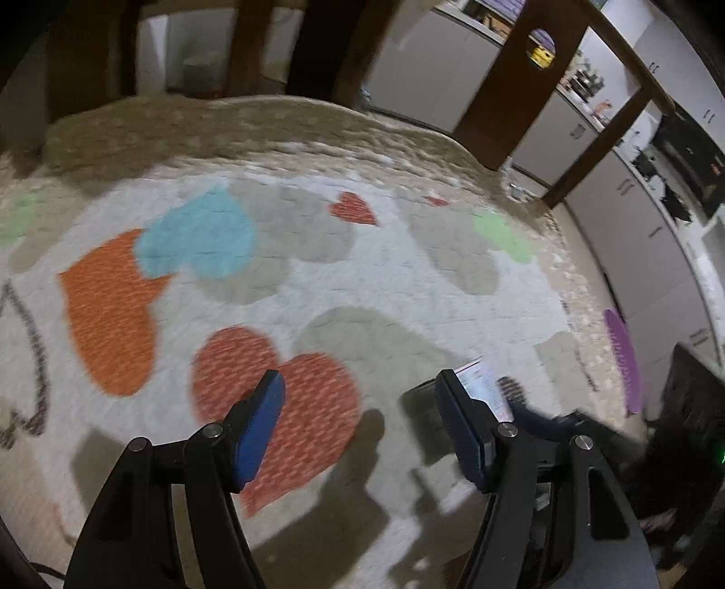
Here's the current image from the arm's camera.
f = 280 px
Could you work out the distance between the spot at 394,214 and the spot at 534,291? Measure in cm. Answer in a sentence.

The 3D distance between the spot at 394,214 and the spot at 534,291 comes to 17.5 centimetres.

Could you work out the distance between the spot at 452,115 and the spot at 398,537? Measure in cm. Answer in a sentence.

The 3D distance between the spot at 452,115 and the spot at 398,537 comes to 179.0 centimetres.

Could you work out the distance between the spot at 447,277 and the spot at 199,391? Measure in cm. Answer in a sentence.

The 3D distance between the spot at 447,277 and the spot at 199,391 comes to 19.5 centimetres.

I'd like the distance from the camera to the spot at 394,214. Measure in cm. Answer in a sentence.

Relative to the camera, the spot at 394,214 sits at a depth of 24.2 centimetres.

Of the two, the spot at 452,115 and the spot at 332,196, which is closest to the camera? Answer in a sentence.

The nearer to the camera, of the spot at 452,115 and the spot at 332,196, is the spot at 332,196.

